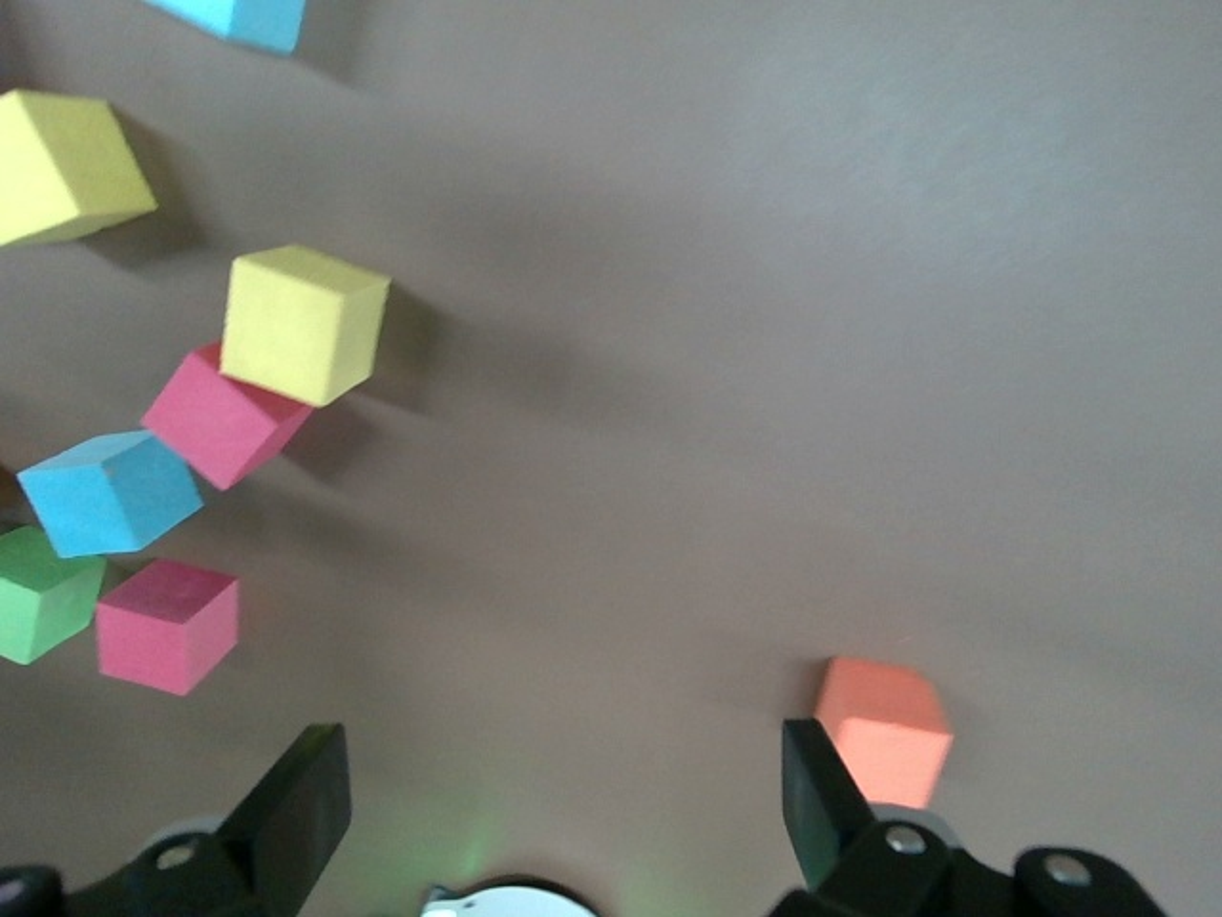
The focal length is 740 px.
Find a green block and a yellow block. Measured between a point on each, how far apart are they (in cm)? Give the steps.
Green block: pixel (48, 593), depth ≈ 47.4 cm
Yellow block: pixel (302, 316), depth ≈ 37.6 cm
Gap across the image ≈ 26.1 cm
Depth gap = 47.4 - 37.6 = 9.8 cm
Distance = sqrt(gap across the image^2 + depth gap^2) = sqrt(26.1^2 + 9.8^2) = 27.9 cm
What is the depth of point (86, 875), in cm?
65.9
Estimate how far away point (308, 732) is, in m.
0.144
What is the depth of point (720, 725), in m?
0.514
